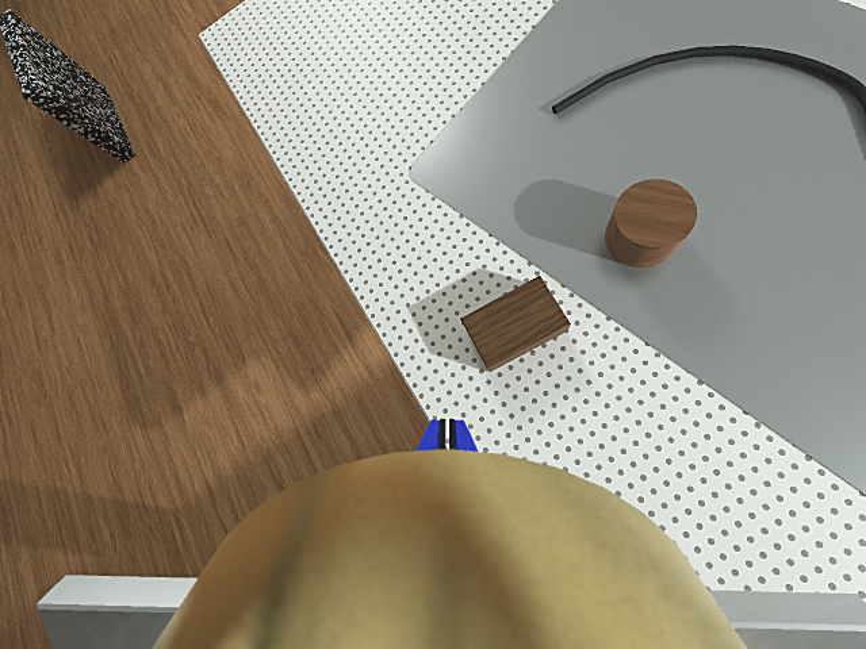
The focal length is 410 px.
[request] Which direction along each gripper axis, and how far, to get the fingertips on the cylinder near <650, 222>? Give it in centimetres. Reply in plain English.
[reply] To get to the cylinder near <650, 222>: 13.1 cm right, 5.4 cm up and 16.6 cm forward.
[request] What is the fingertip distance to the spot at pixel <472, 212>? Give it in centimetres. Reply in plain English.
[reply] Estimated at 24.2 cm.
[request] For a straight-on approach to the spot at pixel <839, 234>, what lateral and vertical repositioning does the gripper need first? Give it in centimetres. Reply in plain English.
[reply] Move 26.0 cm right and 4.6 cm up.
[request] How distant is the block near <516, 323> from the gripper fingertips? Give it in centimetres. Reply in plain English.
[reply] About 16.6 cm from the block near <516, 323>.
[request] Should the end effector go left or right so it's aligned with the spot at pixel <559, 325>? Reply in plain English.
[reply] Confirmed: right.
